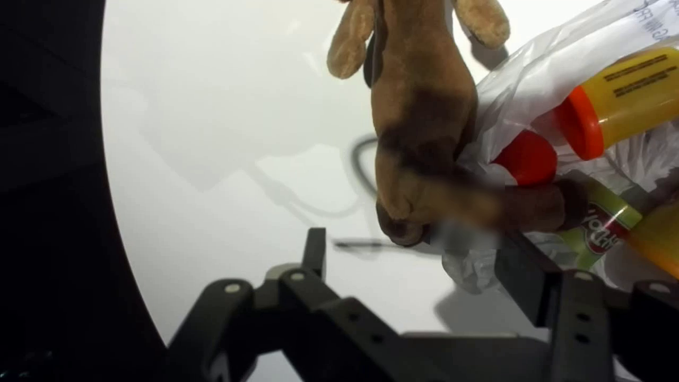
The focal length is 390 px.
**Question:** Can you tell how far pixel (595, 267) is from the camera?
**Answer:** 10.8 inches

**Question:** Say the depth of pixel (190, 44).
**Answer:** 13.1 inches

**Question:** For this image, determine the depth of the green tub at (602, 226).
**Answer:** 9.1 inches

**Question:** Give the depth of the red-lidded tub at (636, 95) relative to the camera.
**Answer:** 7.9 inches

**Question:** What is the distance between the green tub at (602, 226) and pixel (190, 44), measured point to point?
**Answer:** 13.2 inches

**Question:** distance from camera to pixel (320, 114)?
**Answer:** 12.5 inches

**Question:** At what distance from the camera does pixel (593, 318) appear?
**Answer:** 3.7 inches

